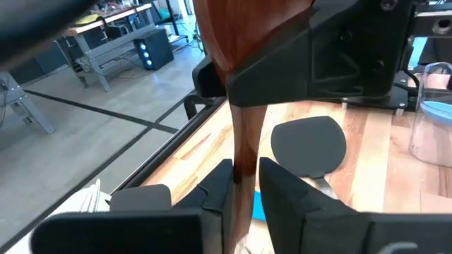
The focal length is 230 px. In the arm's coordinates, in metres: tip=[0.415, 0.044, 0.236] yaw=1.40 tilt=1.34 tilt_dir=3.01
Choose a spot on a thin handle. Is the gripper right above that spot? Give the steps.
Thin handle: at (243, 152)
Spot straight below the gripper: (248, 169)
Offset right in the image ~ -0.001 m
Offset up in the image ~ -0.008 m (as if seen from straight overhead; perspective puts the point's pixel above the landing spot)
Image right, in the arm's axes = (cos(yaw), sin(yaw)) = (cos(1.40), sin(1.40)) = (0.170, 0.985)
Image up, in the arm's axes = (-sin(yaw), cos(yaw)) = (-0.985, 0.170)
Move = offset right * image right + offset up * image up = -0.001 * (0.170, 0.985) + (-0.008) * (-0.985, 0.170) = (0.008, -0.002) m
New position = tip + move = (0.415, 0.044) + (0.008, -0.002) = (0.423, 0.042) m
Distance to move = sqrt(0.008**2 + (-0.002)**2) = 0.008 m
Lined up (within 0.02 m)? 0.008 < 0.02, so yes
